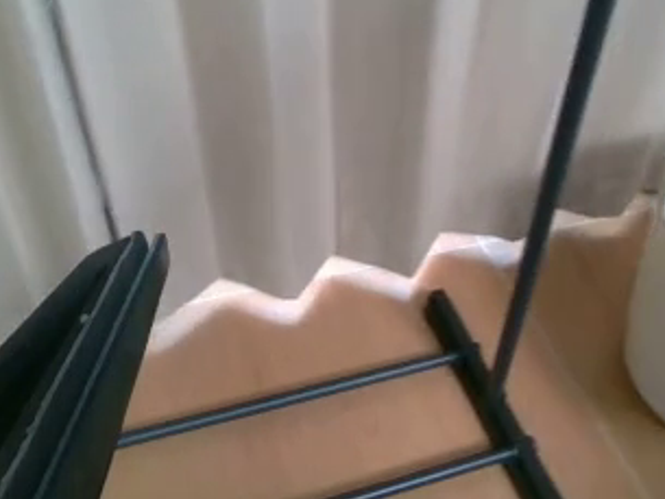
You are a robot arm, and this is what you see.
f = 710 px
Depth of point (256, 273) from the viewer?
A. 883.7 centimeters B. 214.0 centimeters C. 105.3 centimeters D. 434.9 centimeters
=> C. 105.3 centimeters
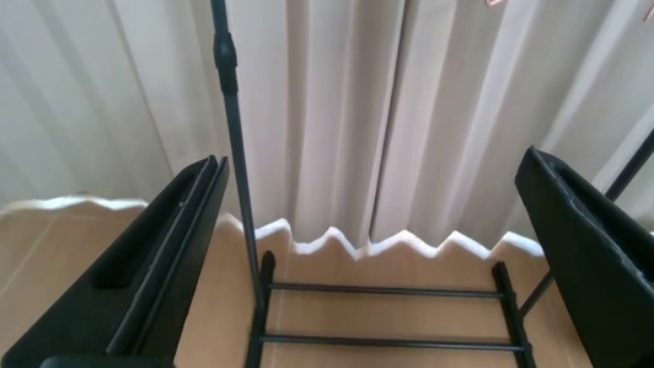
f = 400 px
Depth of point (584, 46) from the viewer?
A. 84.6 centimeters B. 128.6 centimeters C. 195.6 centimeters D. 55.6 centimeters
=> A. 84.6 centimeters
